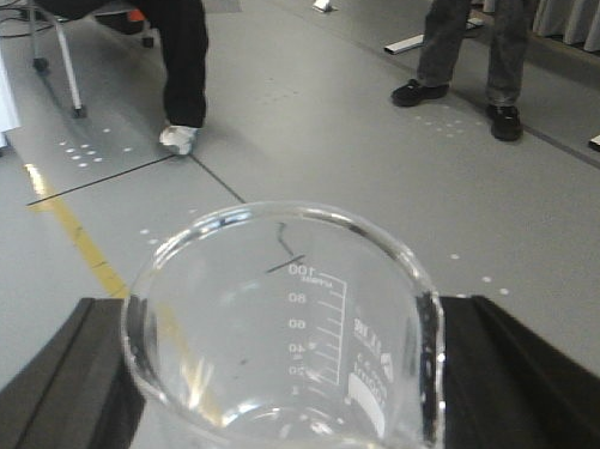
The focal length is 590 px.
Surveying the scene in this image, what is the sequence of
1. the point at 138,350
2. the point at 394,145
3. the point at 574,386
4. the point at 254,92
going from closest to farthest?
the point at 574,386, the point at 138,350, the point at 394,145, the point at 254,92

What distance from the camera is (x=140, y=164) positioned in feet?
6.490

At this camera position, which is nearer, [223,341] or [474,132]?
[223,341]

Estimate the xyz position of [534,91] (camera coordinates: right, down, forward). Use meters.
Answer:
(0.987, -0.562, 2.506)

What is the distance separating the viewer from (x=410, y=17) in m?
3.140

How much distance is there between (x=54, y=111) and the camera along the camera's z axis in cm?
223.3

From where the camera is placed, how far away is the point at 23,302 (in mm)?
1488

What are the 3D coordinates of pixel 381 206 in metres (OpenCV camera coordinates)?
(0.253, -0.057, 1.853)

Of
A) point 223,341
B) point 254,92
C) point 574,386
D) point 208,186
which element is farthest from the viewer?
point 254,92

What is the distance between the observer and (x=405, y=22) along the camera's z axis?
309.2 centimetres

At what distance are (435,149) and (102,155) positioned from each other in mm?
1170

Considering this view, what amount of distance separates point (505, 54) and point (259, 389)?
2192 mm

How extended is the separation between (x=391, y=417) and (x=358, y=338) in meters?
0.018

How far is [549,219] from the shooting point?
72.40 inches

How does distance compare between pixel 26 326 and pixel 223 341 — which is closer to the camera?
pixel 223 341

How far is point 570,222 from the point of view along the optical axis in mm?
1839

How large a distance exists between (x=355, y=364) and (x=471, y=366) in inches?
1.44

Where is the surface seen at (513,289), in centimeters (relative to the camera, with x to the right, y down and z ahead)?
(56.1, 16.9, 160.3)

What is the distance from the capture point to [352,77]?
2554 millimetres

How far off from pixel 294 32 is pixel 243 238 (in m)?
2.965

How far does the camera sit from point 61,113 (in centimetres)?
222.6

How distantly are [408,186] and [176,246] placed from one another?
186.3 centimetres

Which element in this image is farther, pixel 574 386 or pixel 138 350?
pixel 138 350
